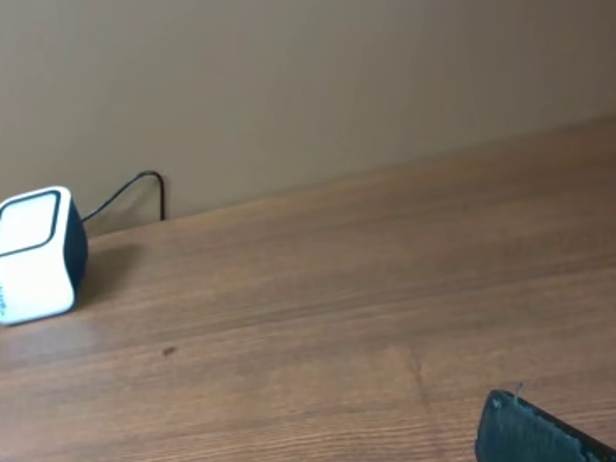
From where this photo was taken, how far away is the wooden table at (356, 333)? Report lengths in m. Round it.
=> About 0.40 metres
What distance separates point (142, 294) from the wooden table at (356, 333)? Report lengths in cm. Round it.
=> About 21 centimetres
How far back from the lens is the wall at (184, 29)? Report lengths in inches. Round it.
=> About 21 inches
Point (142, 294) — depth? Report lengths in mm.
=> About 494 millimetres
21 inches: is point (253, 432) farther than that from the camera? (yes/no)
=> No
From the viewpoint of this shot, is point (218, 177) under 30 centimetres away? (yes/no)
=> No
